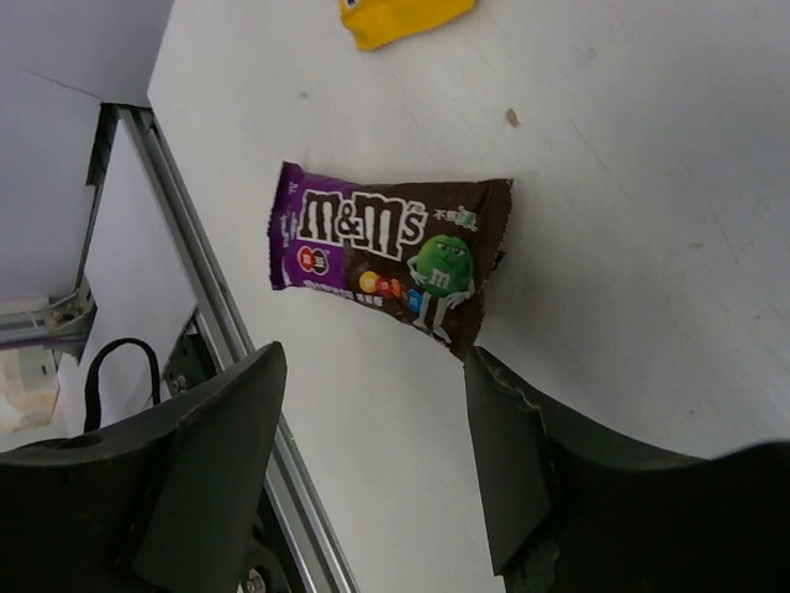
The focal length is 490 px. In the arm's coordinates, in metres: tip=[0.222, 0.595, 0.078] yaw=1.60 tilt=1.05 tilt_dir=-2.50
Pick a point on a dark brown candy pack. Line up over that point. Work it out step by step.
Dark brown candy pack: pixel (407, 250)
Going straight down, the gripper lands at: (441, 344)
Gap right in the picture: about -0.014 m
Gap up in the picture: about 0.033 m
Picture right, in the arm's axes = (cos(yaw), sin(yaw)) = (cos(1.60), sin(1.60)) = (-0.029, 1.000)
Picture up, in the arm's axes = (-sin(yaw), cos(yaw)) = (-1.000, -0.029)
Move = gap right * picture right + gap up * picture up = -0.014 * (-0.029, 1.000) + 0.033 * (-1.000, -0.029) = (-0.033, -0.015) m
New position = tip + move = (0.222, 0.595) + (-0.033, -0.015) = (0.189, 0.580) m
Distance to move = sqrt((-0.033)^2 + (-0.015)^2) = 0.036 m
Already lined up (within 0.02 m)? 0.036 >= 0.02, so no
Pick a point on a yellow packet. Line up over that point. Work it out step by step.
Yellow packet: pixel (377, 24)
Going straight down, the gripper lands at: (441, 344)
Gap right in the picture: about -0.038 m
Gap up in the picture: about 0.122 m
Picture right, in the arm's axes = (cos(yaw), sin(yaw)) = (cos(1.60), sin(1.60)) = (-0.029, 1.000)
Picture up, in the arm's axes = (-sin(yaw), cos(yaw)) = (-1.000, -0.029)
Move = gap right * picture right + gap up * picture up = -0.038 * (-0.029, 1.000) + 0.122 * (-1.000, -0.029) = (-0.121, -0.042) m
New position = tip + move = (0.222, 0.595) + (-0.121, -0.042) = (0.101, 0.553) m
Distance to move = sqrt((-0.121)^2 + (-0.042)^2) = 0.128 m
Already lined up (within 0.02 m)? 0.128 >= 0.02, so no
